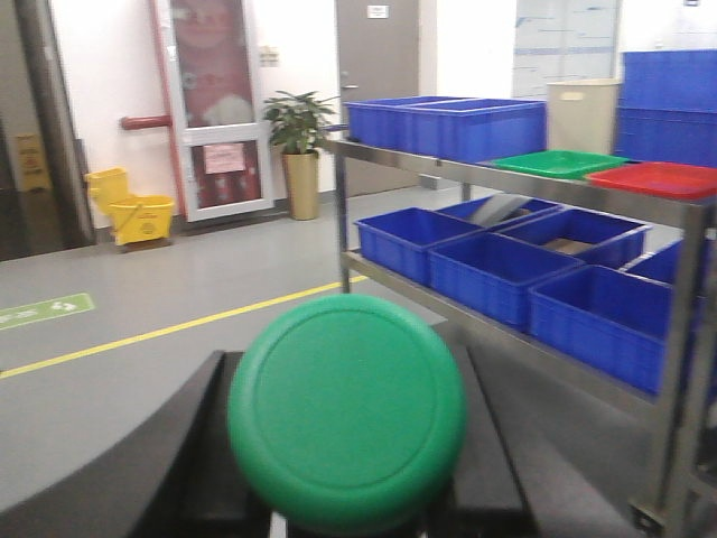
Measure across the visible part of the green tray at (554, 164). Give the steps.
Actual size ≈ 34.7 cm
Edges: (494, 164), (622, 164)
Size in the image = 622 - 494 = 128 px
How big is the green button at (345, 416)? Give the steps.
Actual size ≈ 3.5 cm
Edges: (264, 498), (432, 330)
Size in the image = √((432 - 264)² + (498 - 330)²) = 238 px
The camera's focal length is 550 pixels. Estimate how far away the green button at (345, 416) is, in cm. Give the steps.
Depth = focal length × actual size / size in the image = 550 × 3.5 / 238 = 8.1 cm
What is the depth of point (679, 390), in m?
1.227
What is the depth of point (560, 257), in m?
1.857
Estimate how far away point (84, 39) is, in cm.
364.5
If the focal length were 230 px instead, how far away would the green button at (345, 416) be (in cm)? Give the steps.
Depth = focal length × actual size / size in the image = 230 × 3.5 / 238 = 3.4 cm
